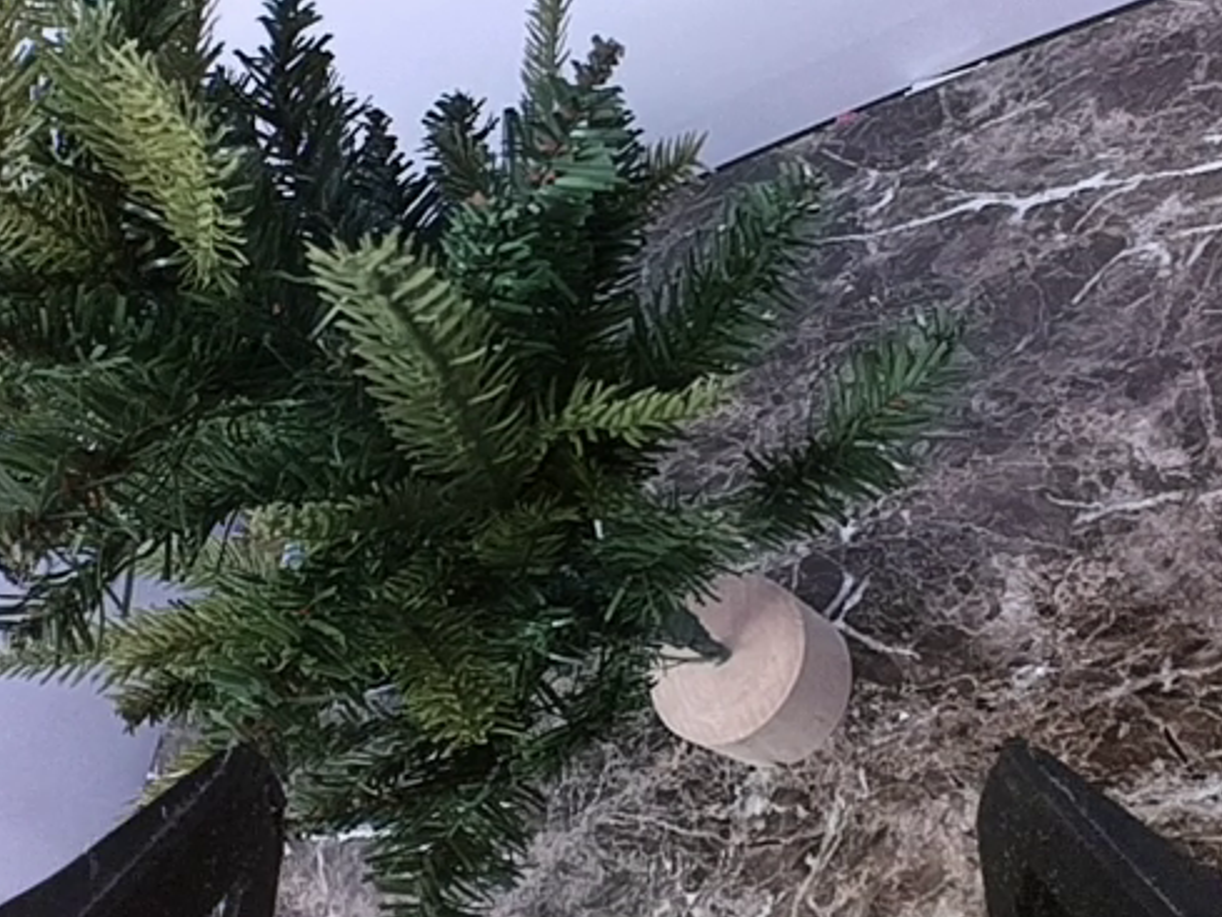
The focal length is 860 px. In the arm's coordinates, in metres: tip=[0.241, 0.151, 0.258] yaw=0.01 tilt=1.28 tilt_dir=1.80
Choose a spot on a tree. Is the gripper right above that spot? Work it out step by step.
Tree: at (263, 368)
Going straight down, the gripper lands at: (1045, 911)
Error right in the image ~ -0.070 m
Error up in the image ~ 0.090 m
Image right, in the arm's axes = (cos(yaw), sin(yaw)) = (cos(0.01), sin(0.01)) = (1.000, 0.010)
Image up, in the arm's axes = (-sin(yaw), cos(yaw)) = (-0.010, 1.000)
Move = error right * image right + error up * image up = -0.070 * (1.000, 0.010) + 0.090 * (-0.010, 1.000) = (-0.071, 0.089) m
New position = tip + move = (0.241, 0.151) + (-0.071, 0.089) = (0.170, 0.240) m
Length of the move = sqrt((-0.071)**2 + 0.089**2) = 0.114 m
Lined up (within 0.02 m)? 0.114 >= 0.02, so no
